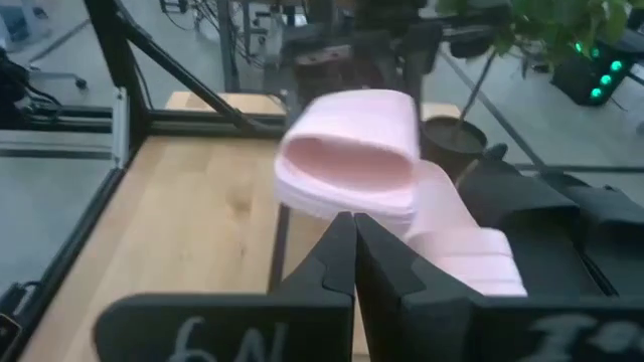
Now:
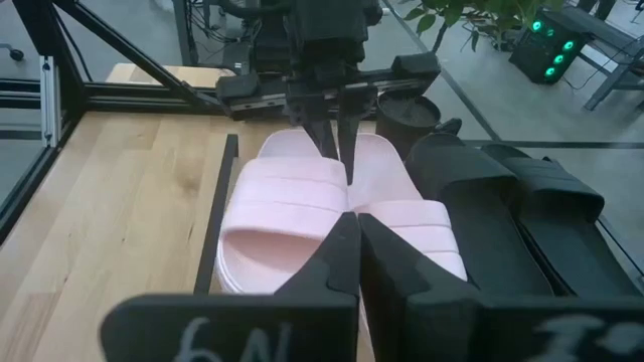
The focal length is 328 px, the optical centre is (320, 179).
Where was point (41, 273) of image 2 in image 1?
[111, 285]
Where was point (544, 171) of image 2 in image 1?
[608, 201]
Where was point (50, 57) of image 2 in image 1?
[123, 88]
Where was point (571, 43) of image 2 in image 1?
[618, 63]
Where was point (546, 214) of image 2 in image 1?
[614, 247]
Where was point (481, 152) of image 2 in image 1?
[539, 181]
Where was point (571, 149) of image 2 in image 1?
[623, 174]
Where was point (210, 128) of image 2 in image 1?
[258, 151]
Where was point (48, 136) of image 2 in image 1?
[117, 159]
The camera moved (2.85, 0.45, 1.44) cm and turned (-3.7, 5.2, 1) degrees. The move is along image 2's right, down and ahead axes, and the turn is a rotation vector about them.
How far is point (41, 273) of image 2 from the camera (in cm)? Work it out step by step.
In image 1: (111, 285)
Lens distortion: small
Without the rotation = (111, 285) rotated by (3.7, -5.2, -1) degrees = (73, 272)
Parallax in x = 73 - 41 = 32 px
Pixels from centre = 73 - 320 = -247 px
Depth = (focal length * move right - pixels from centre * move ahead) / parallax = (328 * 2.85 - (-247) * 1.44) / 32 = (934.8 - (-355.68)) / 32 = 1290.48 / 32 = 40.3 cm
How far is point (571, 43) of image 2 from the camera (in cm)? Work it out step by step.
In image 1: (618, 63)
Lens distortion: small
Without the rotation = (618, 63) rotated by (3.7, -5.2, -1) degrees = (572, 43)
Parallax in x = 572 - 571 = 1 px, too small to triangulate
Estimated depth ~ 312.7 cm
